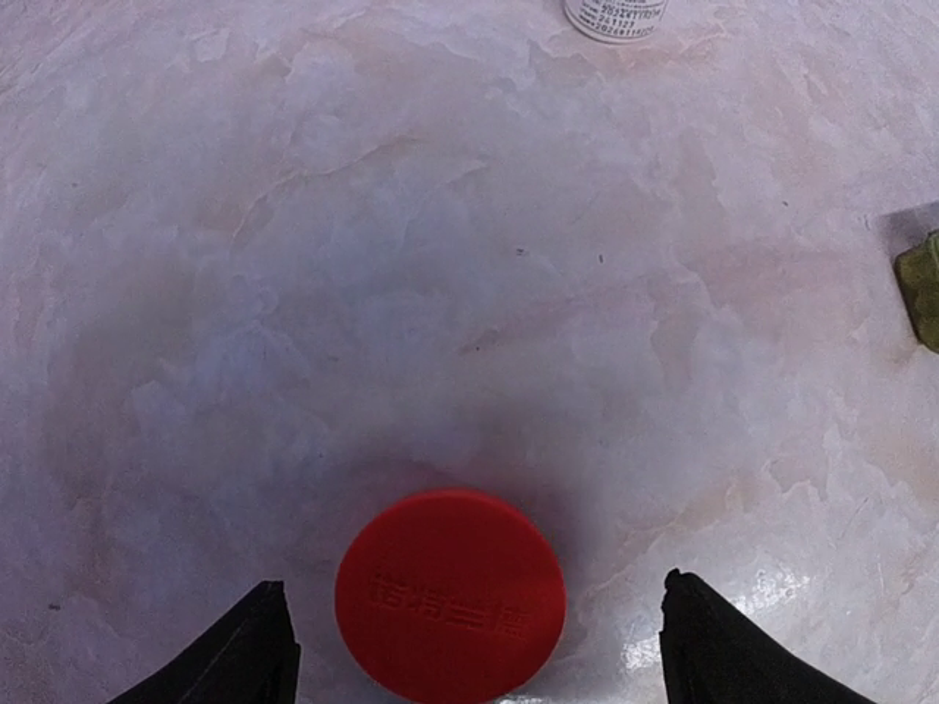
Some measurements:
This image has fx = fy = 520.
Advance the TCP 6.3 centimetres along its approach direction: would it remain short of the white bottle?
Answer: Yes.
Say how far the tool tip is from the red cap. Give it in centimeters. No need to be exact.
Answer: 1
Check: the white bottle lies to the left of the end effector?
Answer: No.
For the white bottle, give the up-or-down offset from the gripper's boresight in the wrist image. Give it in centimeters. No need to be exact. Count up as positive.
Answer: +12
